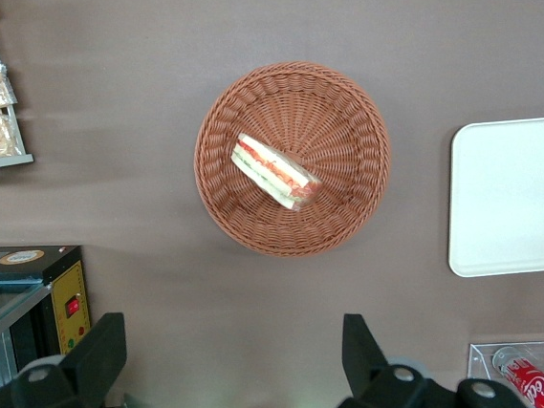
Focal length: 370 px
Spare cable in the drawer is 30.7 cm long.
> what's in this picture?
A wrist-camera view of a grey surface with a sandwich in a round wicker basket, a white tray to the right, a black and yellow machine at lower left and a red can at lower right.
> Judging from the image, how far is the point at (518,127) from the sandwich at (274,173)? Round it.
about 16 inches
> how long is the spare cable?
30.7 cm
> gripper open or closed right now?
The gripper is open.
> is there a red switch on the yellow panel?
Yes, there is.
